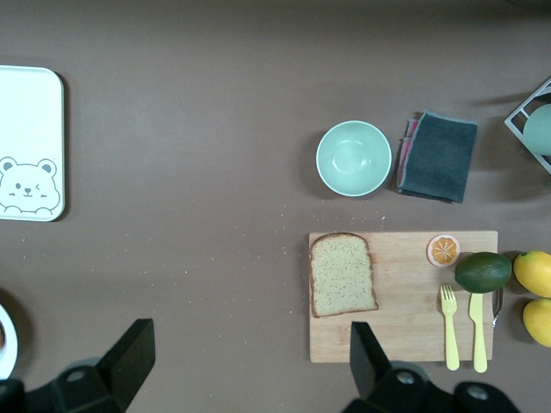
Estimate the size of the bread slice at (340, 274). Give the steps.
Actual size ≈ 14.4 cm
Opposite edges: (335, 233), (345, 312)
Size in the image = √((345 − 335)² + (312 − 233)²) = 80 px
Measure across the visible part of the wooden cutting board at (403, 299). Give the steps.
Actual size ≈ 23.4 cm
Opposite edges: (402, 232), (404, 361)
Size in the image = √((404 − 402)² + (361 − 232)²) = 129 px
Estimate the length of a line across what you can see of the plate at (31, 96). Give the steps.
Actual size ≈ 26.7 cm
Opposite edges: (32, 67), (32, 219)
Size in the image = 219 − 67 = 152 px
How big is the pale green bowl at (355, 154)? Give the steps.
Actual size ≈ 12.1 cm
Opposite edges: (353, 120), (353, 196)
Size in the image = 196 − 120 = 76 px
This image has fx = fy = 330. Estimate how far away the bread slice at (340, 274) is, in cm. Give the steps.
Distance from the camera = focal length × actual size / size in the image = 330 × 14.4 / 80 = 59.4 cm
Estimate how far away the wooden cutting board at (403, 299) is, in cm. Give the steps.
Distance from the camera = focal length × actual size / size in the image = 330 × 23.4 / 129 = 59.9 cm
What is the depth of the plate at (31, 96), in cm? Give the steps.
Distance from the camera = focal length × actual size / size in the image = 330 × 26.7 / 152 = 58.0 cm
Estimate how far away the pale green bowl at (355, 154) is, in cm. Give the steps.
Distance from the camera = focal length × actual size / size in the image = 330 × 12.1 / 76 = 52.5 cm
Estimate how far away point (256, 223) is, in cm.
59.4
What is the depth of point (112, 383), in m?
0.113
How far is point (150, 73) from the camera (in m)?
0.574
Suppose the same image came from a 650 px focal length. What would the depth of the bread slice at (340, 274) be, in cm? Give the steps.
Distance from the camera = focal length × actual size / size in the image = 650 × 14.4 / 80 = 117.0 cm
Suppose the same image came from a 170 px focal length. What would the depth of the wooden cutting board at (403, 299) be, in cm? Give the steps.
Distance from the camera = focal length × actual size / size in the image = 170 × 23.4 / 129 = 30.8 cm
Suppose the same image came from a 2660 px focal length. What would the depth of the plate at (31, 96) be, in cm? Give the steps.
Distance from the camera = focal length × actual size / size in the image = 2660 × 26.7 / 152 = 467.2 cm
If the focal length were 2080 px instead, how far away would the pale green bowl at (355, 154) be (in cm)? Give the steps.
Distance from the camera = focal length × actual size / size in the image = 2080 × 12.1 / 76 = 331.2 cm
